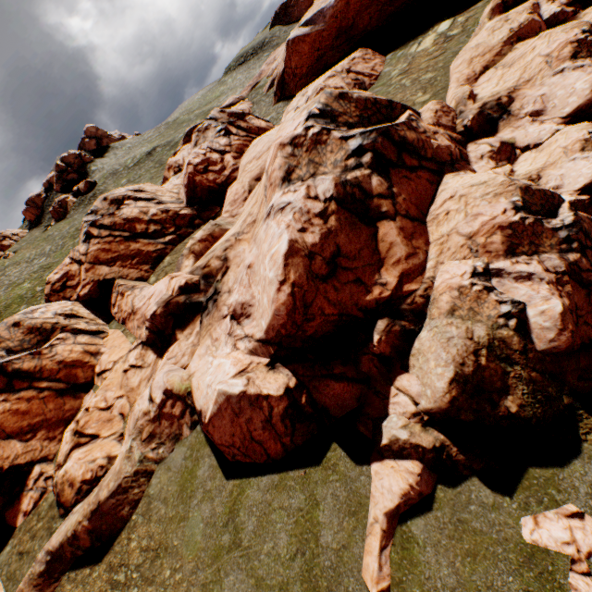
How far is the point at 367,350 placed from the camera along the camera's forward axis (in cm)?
1093

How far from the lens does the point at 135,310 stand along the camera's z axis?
24125mm

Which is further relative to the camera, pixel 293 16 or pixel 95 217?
pixel 293 16

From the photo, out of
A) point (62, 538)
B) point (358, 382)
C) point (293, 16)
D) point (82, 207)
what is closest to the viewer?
point (358, 382)

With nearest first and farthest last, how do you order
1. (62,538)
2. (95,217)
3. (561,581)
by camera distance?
1. (561,581)
2. (62,538)
3. (95,217)

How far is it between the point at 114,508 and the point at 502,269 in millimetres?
18631

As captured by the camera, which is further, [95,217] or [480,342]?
[95,217]

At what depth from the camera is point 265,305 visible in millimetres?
12281

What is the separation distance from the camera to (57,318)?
24359 mm

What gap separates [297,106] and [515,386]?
28.5m

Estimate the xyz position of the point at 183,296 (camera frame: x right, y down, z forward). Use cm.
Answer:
(-724, 3, 1908)

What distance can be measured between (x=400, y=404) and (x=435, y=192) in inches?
358

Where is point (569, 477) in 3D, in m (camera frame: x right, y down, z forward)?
(7.03, 4.68, 7.61)

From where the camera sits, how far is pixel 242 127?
3350cm

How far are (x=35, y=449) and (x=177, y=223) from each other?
2101cm

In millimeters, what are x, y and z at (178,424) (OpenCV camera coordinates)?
(-5911, 6421, 14836)

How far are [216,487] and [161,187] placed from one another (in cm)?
3713

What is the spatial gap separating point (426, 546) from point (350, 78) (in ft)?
118

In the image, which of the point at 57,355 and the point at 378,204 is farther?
the point at 57,355

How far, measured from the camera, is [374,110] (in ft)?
51.7

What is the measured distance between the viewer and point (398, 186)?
12.5 m

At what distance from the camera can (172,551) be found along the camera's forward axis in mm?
11570

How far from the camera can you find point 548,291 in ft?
27.3
